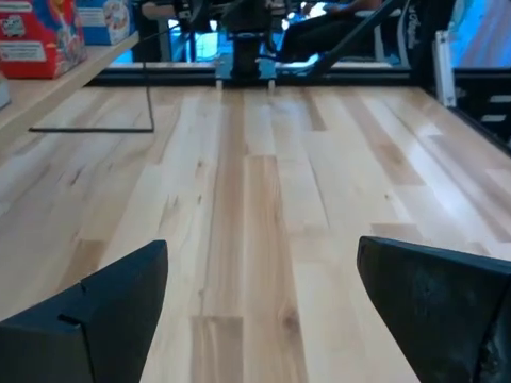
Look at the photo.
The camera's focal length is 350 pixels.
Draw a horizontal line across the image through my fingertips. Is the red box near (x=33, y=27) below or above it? The red box near (x=33, y=27) appears above the fingertips in the image.
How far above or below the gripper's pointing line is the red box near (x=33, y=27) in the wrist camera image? Shift 3.4 inches up to line up.
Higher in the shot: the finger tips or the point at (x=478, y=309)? The finger tips are higher in the shot.
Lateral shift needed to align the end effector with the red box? About 6.4 inches left, I think.
